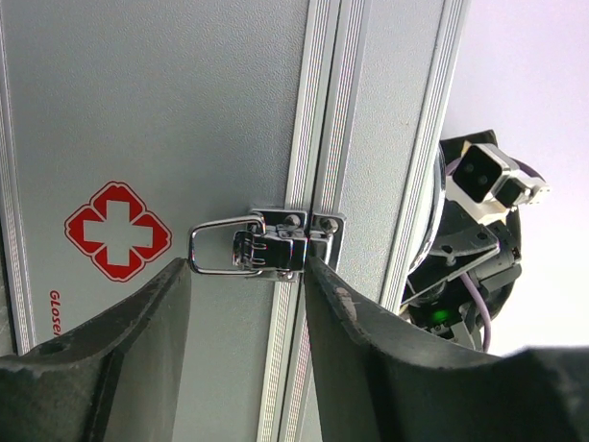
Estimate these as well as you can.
(1) Hey, how wide's the red cross emblem? [cm] No need to be exact.
Solution: approximately 3cm
(2) Find the distance between the red cross emblem and the camera. [cm] No need to be exact.
Solution: approximately 14cm
(3) Planning a pinch grasp: is the latch narrower than the 5cm finger gap?
Solution: yes
(4) Tell me the actual length of the latch. [cm] No need to be exact.
Solution: approximately 5cm
